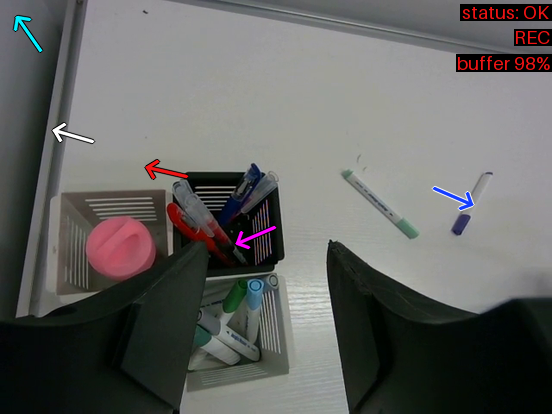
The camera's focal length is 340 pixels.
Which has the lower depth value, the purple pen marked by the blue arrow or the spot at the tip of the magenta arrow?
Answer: the spot at the tip of the magenta arrow
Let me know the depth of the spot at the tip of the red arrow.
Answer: about 37.3 centimetres
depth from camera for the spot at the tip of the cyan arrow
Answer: about 43.0 centimetres
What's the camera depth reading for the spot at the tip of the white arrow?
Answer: about 39.0 centimetres
